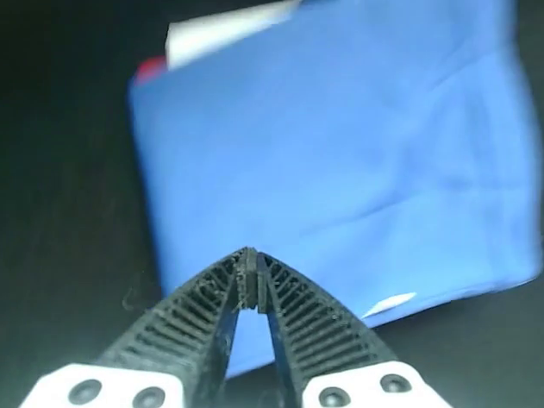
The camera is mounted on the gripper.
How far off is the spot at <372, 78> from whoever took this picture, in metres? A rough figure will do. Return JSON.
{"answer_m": 0.21}

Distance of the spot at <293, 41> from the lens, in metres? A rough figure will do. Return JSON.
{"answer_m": 0.22}

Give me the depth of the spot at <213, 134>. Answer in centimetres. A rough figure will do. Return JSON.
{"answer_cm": 21}

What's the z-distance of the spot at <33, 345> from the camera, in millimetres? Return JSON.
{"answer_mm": 255}

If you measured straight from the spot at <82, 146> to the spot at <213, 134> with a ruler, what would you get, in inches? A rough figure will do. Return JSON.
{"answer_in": 4}

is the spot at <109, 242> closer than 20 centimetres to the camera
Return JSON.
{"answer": false}

